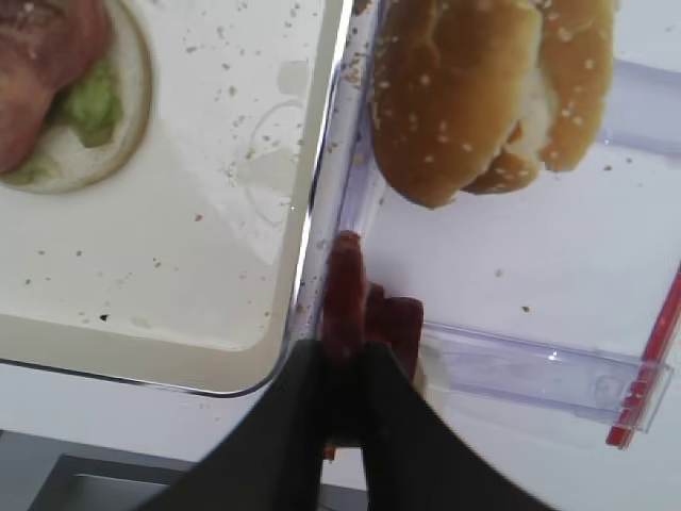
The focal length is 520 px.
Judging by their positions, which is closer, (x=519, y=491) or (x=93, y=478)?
(x=519, y=491)

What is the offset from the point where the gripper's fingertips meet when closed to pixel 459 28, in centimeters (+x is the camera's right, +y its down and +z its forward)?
(3.0, -8.7, 1.4)

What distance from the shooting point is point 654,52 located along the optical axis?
0.728 ft

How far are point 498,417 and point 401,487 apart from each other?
0.23 metres

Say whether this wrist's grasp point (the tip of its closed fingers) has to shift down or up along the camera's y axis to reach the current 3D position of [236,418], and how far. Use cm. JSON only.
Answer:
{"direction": "down", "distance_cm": 6.2}

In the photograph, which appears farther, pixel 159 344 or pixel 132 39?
pixel 159 344

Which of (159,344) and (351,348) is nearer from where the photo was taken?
(351,348)

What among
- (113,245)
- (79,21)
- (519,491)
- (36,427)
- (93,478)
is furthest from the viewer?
(93,478)

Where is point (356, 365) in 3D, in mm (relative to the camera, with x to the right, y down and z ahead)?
(3, 27, 109)

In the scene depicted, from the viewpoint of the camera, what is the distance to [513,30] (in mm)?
125

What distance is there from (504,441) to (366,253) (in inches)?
5.11

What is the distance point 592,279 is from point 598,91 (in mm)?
131

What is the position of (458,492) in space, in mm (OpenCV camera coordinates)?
(14, 31, 65)

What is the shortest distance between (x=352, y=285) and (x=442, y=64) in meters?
0.06

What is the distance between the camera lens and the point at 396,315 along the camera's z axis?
21.2 cm

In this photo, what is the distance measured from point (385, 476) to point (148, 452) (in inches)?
9.71

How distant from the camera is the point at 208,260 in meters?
0.25

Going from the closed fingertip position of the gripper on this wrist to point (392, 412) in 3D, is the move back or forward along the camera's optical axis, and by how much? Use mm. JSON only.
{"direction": "back", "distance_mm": 33}

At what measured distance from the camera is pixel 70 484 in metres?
0.47

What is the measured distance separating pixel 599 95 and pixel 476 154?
41 millimetres

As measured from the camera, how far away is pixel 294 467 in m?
0.07

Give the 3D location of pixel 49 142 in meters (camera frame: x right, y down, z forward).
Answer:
(-0.118, -0.039, 0.211)

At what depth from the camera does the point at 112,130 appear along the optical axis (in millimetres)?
212

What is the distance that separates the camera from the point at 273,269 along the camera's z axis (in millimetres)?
249

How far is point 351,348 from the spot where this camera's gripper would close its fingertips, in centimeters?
1.2

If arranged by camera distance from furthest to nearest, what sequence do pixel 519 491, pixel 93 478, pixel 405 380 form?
pixel 93 478 > pixel 405 380 > pixel 519 491

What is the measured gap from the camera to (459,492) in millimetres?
65
